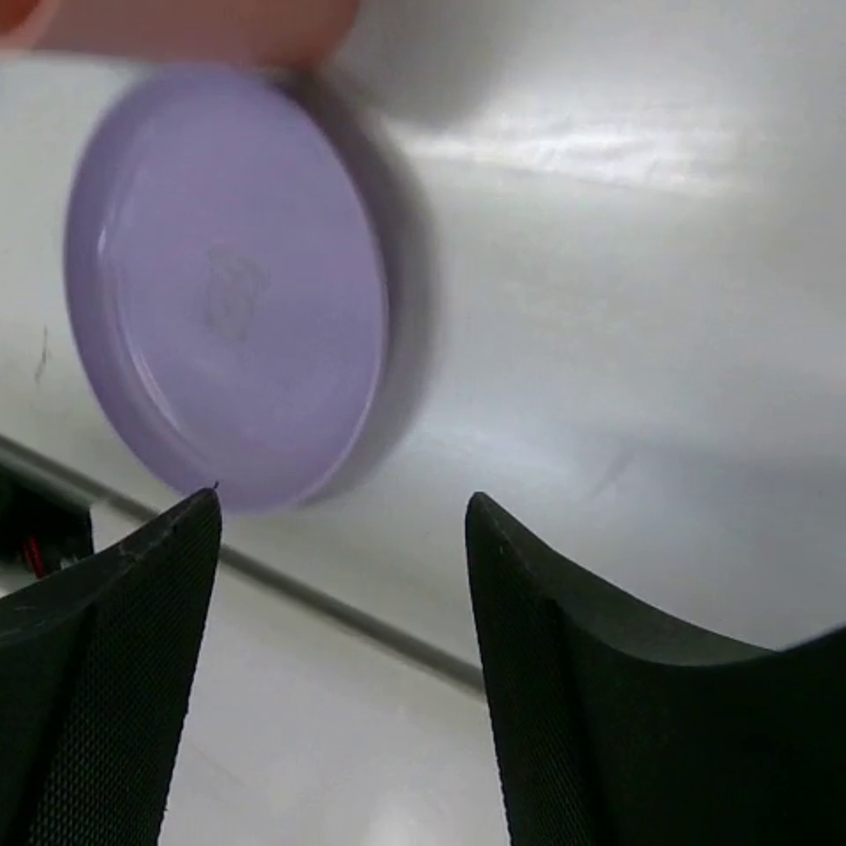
The lateral move that lines the hand up with the coral-pink cup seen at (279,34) is 2.6 cm to the left.
The axial distance from the jaws to the coral-pink cup is 17.4 cm.
